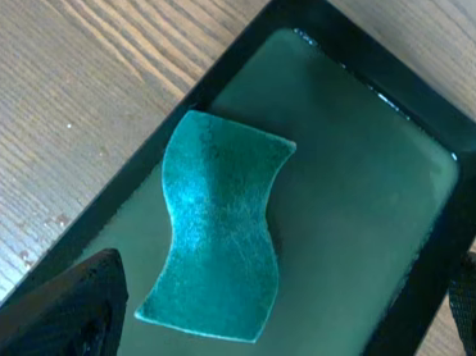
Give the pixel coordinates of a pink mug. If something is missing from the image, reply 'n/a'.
n/a

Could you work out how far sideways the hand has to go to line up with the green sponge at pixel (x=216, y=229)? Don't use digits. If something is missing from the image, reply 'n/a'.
Four centimetres to the left

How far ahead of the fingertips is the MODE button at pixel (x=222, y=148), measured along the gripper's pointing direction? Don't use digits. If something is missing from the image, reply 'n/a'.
n/a

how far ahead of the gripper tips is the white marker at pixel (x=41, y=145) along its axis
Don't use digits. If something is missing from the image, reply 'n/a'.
n/a

